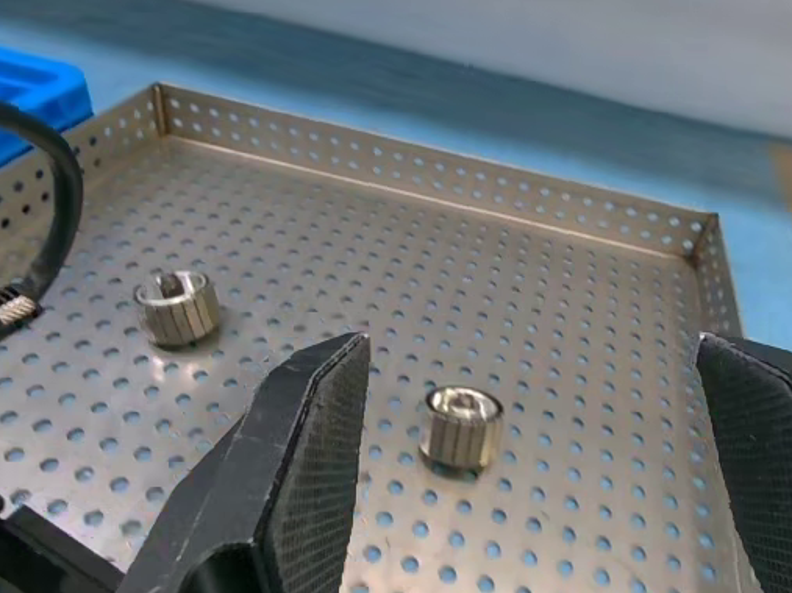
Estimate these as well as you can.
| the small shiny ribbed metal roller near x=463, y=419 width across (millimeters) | 33 |
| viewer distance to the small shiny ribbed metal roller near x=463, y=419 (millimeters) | 258 |
